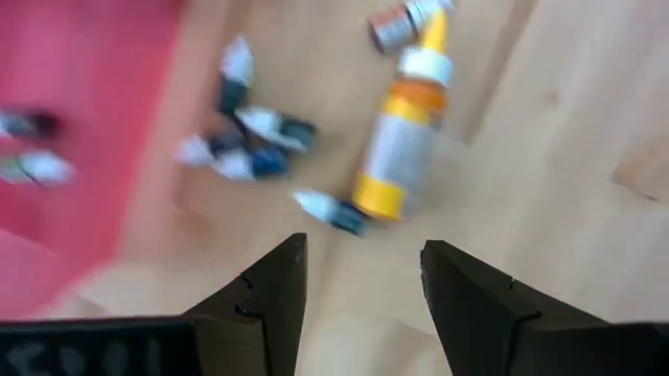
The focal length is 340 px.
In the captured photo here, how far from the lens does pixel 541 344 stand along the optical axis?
54mm

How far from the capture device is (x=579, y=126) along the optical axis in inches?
8.13

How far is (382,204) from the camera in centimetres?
18.7

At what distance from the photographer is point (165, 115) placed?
225mm

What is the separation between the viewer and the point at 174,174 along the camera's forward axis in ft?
0.757

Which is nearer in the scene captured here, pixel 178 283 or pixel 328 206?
pixel 328 206

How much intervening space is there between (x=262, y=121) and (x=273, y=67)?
3.9cm

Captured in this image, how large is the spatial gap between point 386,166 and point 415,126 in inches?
1.03

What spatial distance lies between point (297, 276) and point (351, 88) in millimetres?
156

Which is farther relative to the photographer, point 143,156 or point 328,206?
point 143,156

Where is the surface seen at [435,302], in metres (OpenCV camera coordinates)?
(0.027, 0.031, 0.094)

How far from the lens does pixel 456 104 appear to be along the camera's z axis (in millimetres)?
210

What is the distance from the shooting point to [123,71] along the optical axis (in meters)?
0.222

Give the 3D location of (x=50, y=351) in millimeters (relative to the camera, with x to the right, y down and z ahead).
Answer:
(-30, 17, 35)

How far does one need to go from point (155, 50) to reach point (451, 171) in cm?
20.7

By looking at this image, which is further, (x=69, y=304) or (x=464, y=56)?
(x=69, y=304)

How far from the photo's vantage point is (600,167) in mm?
209
